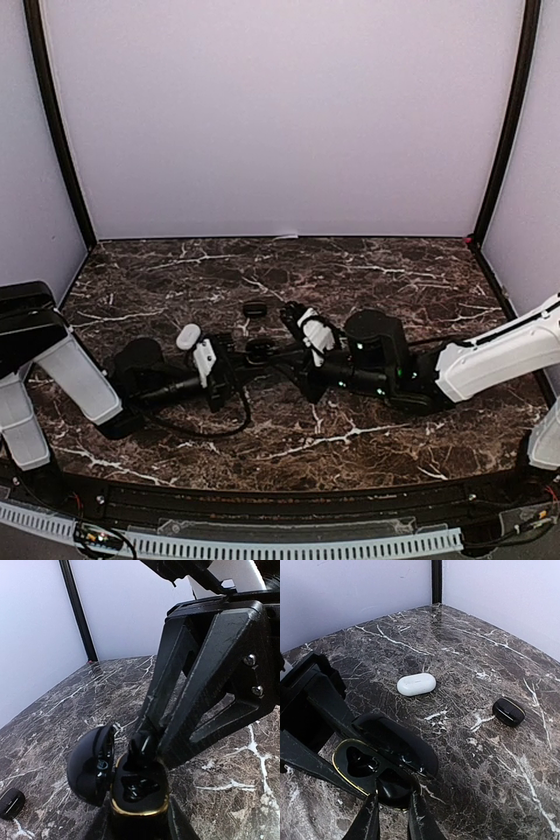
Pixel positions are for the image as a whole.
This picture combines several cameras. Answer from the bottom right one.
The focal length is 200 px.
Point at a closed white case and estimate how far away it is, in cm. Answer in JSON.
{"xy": [416, 684], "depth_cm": 32.7}
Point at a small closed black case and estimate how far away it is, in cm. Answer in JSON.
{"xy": [509, 712], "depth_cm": 26.5}
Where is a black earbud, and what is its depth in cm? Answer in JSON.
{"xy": [396, 784], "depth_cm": 9.5}
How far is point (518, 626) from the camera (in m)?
0.478
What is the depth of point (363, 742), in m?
0.108
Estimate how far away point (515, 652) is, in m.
0.418
